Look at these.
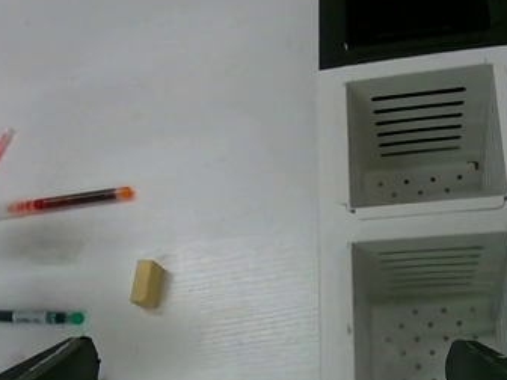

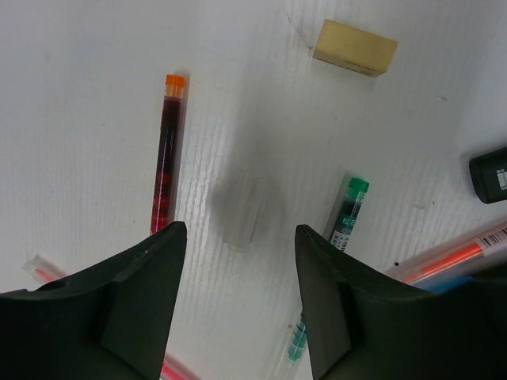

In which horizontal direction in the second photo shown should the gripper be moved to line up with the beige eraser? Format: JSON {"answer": "right"}
